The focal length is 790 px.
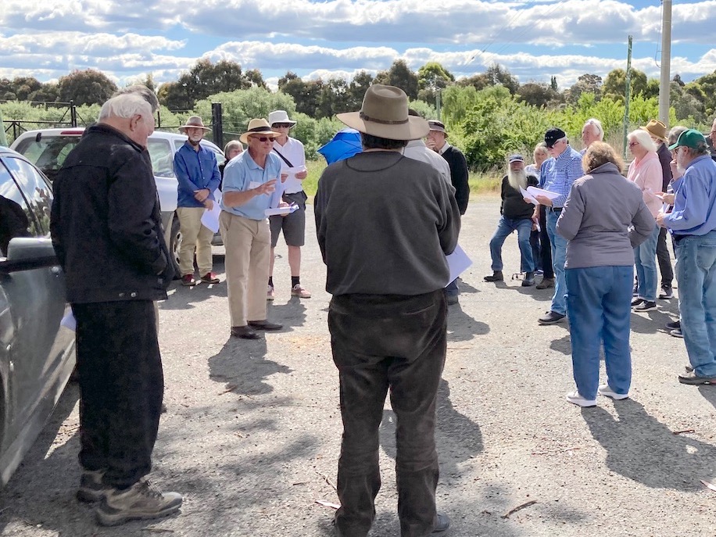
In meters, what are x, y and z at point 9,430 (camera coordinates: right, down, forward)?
(-1.68, 0.78, 3.81)

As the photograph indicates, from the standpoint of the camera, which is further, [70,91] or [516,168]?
[70,91]

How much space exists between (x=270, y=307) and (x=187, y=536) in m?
5.30

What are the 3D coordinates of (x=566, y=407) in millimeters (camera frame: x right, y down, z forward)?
(1458, 974, 5543)

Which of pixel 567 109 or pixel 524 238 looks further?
pixel 567 109

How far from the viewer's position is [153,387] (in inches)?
159

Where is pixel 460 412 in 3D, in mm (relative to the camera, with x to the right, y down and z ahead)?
(707, 997, 5488)

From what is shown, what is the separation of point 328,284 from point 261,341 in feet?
12.9

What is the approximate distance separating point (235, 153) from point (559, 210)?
4966 mm

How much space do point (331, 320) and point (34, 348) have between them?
168 cm

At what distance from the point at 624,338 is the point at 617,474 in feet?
4.43

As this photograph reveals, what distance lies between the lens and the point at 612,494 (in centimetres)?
416

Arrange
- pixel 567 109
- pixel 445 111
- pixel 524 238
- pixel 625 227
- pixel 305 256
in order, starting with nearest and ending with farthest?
pixel 625 227 → pixel 524 238 → pixel 305 256 → pixel 567 109 → pixel 445 111

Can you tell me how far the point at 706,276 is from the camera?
6223 millimetres

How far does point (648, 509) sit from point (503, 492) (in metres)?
0.72

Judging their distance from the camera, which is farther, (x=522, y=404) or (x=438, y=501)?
(x=522, y=404)

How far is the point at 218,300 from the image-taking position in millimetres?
9391

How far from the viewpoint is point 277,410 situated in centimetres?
556

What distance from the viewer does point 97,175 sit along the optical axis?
3779mm

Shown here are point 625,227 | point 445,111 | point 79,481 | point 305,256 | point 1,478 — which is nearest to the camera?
point 1,478

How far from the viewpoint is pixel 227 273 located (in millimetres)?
7398

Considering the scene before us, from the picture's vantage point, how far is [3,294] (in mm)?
3789

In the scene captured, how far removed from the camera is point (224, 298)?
948 centimetres
